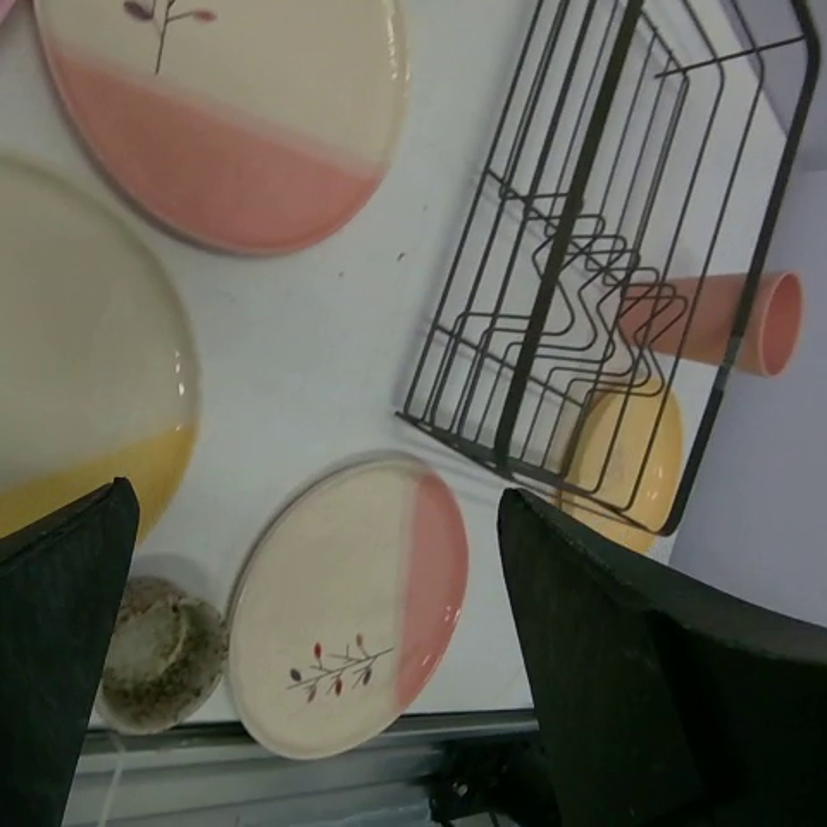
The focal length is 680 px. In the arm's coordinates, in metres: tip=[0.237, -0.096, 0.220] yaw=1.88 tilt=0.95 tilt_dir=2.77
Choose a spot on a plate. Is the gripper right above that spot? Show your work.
Plate: pixel (243, 119)
Spot straight below the gripper: (26, 387)
Offset right in the picture ≈ 0.111 m
Offset up in the picture ≈ 0.128 m
Picture right, in the arm's axes = (cos(yaw), sin(yaw)) = (cos(1.88), sin(1.88)) = (-0.304, 0.953)
Picture up, in the arm's axes = (-sin(yaw), cos(yaw)) = (-0.953, -0.304)
Move = offset right × picture right + offset up × picture up = 0.111 × (-0.304, 0.953) + 0.128 × (-0.953, -0.304) = (-0.156, 0.067) m
Goal = tip + move = (0.237, -0.096) + (-0.156, 0.067) = (0.081, -0.029) m
Distance to move = √((-0.156)² + 0.067²) = 0.170 m
Lined up (within 0.02 m)? 0.170 ≥ 0.02, so no
